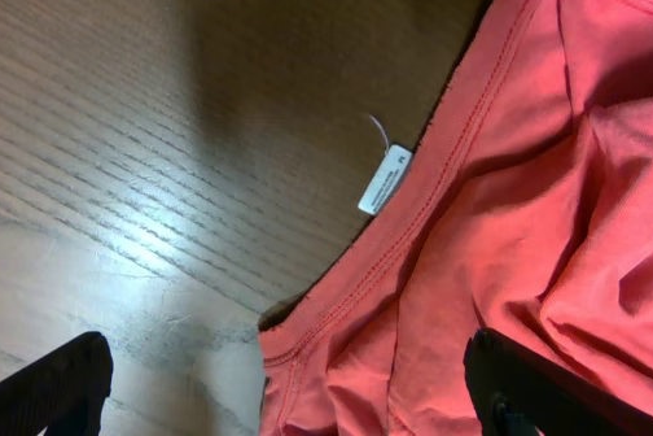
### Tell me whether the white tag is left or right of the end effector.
right

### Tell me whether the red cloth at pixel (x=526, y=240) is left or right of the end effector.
right

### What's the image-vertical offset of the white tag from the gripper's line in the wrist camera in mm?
up 4 mm

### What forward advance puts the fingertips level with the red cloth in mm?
77 mm

